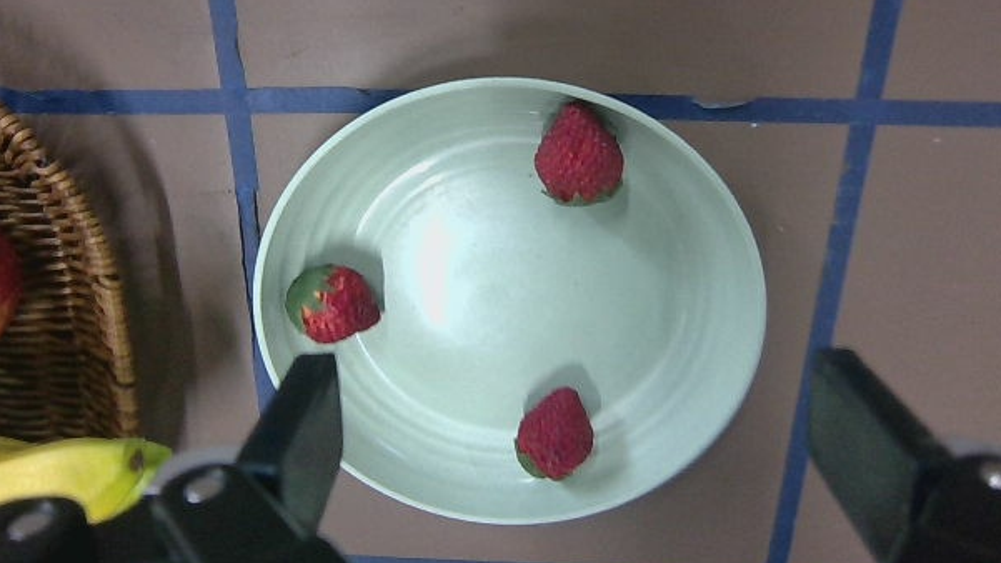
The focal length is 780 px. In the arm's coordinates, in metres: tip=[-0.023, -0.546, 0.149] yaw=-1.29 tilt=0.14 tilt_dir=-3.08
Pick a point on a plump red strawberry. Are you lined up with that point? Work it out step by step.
Plump red strawberry: pixel (578, 160)
Going straight down, the gripper lands at: (566, 176)
Error right in the image ≈ 0.004 m
Error up in the image ≈ 0.005 m
Image right, in the arm's axes = (cos(yaw), sin(yaw)) = (cos(-1.29), sin(-1.29)) = (0.277, -0.961)
Image up, in the arm's axes = (-sin(yaw), cos(yaw)) = (0.961, 0.277)
Move = error right × image right + error up × image up = 0.004 × (0.277, -0.961) + 0.005 × (0.961, 0.277) = (0.006, -0.002) m
Goal = tip + move = (-0.023, -0.546) + (0.006, -0.002) = (-0.017, -0.548) m
Length of the move = √(0.006² + (-0.002)²) = 0.006 m
Lined up (within 0.02 m)? 0.006 < 0.02, so yes
